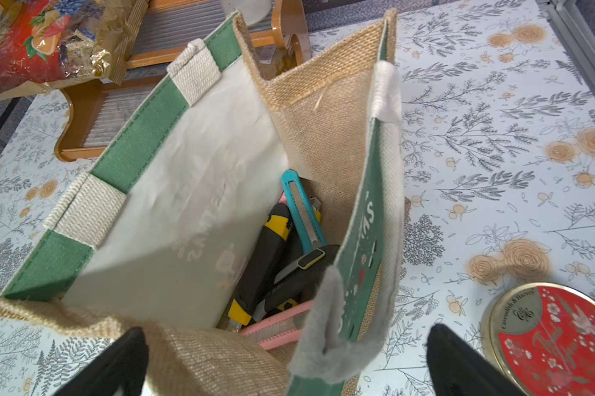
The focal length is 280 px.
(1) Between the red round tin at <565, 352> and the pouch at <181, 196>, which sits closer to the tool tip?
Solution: pouch
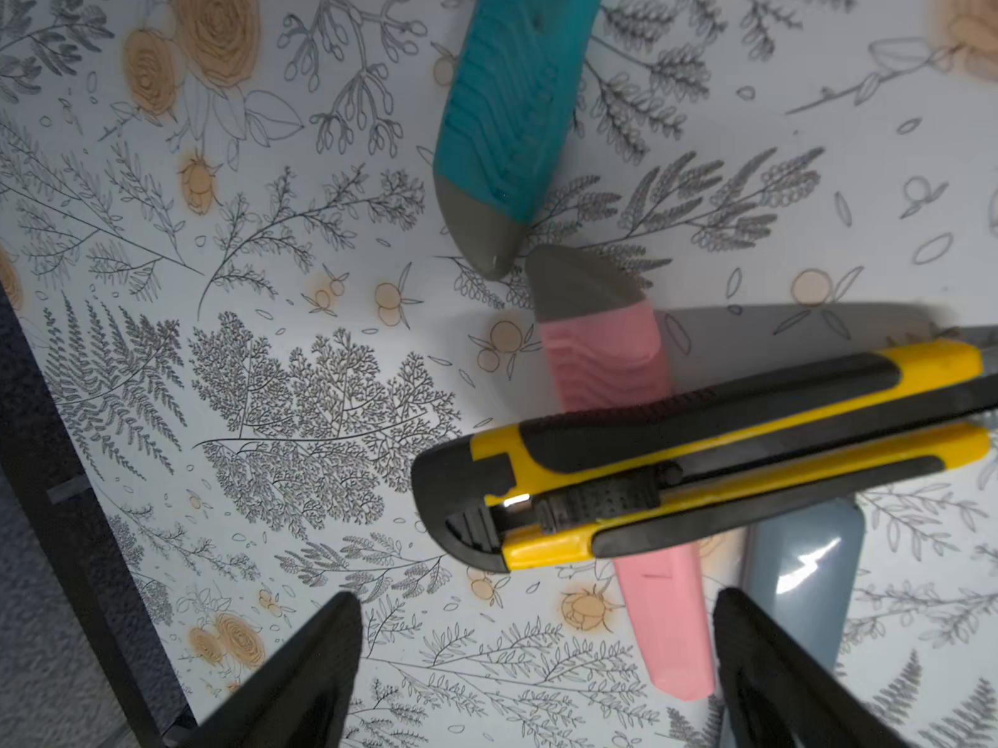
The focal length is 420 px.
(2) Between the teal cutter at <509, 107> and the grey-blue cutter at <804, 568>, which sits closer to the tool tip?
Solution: grey-blue cutter
